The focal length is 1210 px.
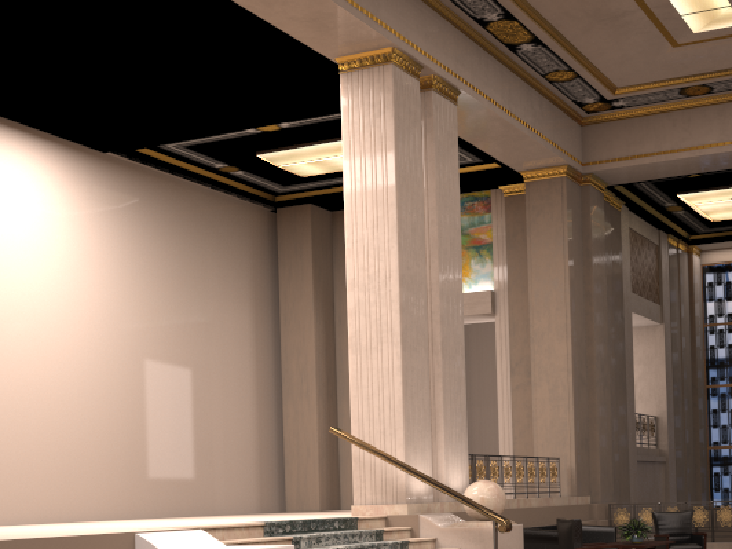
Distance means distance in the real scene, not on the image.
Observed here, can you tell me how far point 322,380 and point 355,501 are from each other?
7530mm

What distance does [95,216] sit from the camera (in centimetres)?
1841

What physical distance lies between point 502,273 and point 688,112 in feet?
13.0

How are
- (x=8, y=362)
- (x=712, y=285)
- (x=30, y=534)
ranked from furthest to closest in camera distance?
(x=712, y=285) → (x=8, y=362) → (x=30, y=534)

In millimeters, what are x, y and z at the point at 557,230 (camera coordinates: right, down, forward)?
(3054, -706, 19483)

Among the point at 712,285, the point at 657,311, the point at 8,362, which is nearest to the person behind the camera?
the point at 8,362

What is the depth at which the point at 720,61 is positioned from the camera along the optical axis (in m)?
17.8

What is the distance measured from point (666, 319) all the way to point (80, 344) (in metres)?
11.9

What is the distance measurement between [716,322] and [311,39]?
14.6 m

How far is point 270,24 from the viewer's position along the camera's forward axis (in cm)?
1397

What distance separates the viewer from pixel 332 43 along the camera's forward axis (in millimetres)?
14511

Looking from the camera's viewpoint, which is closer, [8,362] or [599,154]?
[8,362]

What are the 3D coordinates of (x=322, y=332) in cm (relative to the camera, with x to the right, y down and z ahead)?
(-76, 102, 2171)

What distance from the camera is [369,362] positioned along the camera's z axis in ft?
46.7

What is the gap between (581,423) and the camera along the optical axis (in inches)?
754

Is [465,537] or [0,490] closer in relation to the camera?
[465,537]

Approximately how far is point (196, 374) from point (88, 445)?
2.76 metres

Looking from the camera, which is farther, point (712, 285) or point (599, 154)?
point (712, 285)

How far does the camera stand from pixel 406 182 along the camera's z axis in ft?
48.0

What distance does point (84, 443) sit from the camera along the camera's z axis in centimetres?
1750

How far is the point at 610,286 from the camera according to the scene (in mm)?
20954

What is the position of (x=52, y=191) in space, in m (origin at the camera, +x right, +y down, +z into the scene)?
(-4.29, -1.08, 17.74)

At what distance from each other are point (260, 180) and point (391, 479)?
8.33 meters
